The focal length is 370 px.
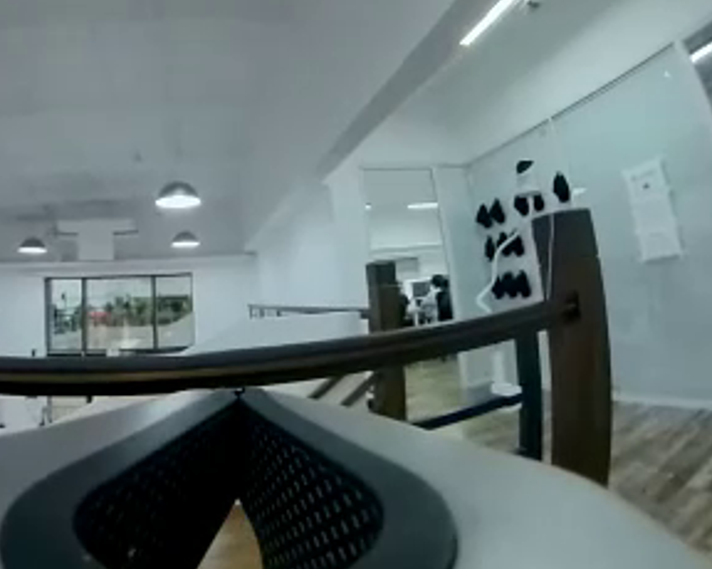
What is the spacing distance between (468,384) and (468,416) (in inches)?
118.70

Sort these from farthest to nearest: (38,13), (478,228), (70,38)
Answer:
(478,228) → (70,38) → (38,13)

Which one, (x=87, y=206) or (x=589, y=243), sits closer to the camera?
(x=589, y=243)

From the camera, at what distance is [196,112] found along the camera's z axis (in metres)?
3.756

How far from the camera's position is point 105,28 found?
7.012 ft

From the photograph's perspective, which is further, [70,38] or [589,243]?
[70,38]

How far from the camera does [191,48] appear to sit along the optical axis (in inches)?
108.37

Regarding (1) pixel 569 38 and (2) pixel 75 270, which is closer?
(1) pixel 569 38

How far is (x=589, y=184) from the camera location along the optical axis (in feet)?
9.712

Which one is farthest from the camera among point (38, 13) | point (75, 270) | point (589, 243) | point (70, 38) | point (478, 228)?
point (75, 270)

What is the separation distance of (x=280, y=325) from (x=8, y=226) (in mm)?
5661

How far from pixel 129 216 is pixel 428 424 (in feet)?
19.025

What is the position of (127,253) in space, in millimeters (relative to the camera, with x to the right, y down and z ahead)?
(-3617, -393, 5192)

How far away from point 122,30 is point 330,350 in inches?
127.97

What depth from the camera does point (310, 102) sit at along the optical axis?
108.27 inches

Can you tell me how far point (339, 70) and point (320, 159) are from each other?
0.751 metres

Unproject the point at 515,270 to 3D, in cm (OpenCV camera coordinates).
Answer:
(158.2, -10.1, 377.3)

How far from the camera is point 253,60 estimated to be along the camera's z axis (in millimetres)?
3188

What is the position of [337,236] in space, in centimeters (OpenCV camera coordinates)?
(-15.8, -43.1, 337.8)

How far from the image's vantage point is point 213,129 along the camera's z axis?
4241mm

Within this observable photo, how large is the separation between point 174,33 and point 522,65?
3166mm

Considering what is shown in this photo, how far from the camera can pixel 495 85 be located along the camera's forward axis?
338.8 cm

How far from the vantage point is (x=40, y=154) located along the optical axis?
11.578 ft
